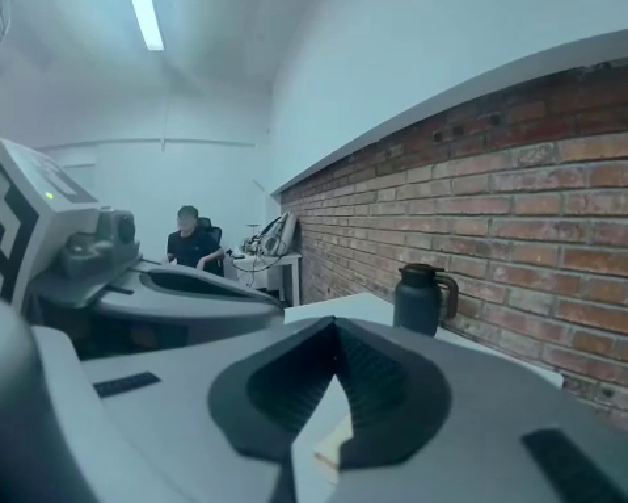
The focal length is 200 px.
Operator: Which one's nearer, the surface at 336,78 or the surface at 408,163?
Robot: The surface at 408,163
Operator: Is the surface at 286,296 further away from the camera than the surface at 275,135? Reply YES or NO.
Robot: YES
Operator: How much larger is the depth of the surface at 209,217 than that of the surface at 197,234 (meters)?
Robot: About 0.50 m
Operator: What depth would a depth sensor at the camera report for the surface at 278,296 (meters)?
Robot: About 2.71 m
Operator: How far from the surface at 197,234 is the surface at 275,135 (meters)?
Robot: About 1.34 m
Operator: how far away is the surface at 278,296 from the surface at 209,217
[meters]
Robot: About 1.35 m
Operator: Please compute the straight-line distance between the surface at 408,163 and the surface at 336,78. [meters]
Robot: About 0.59 m
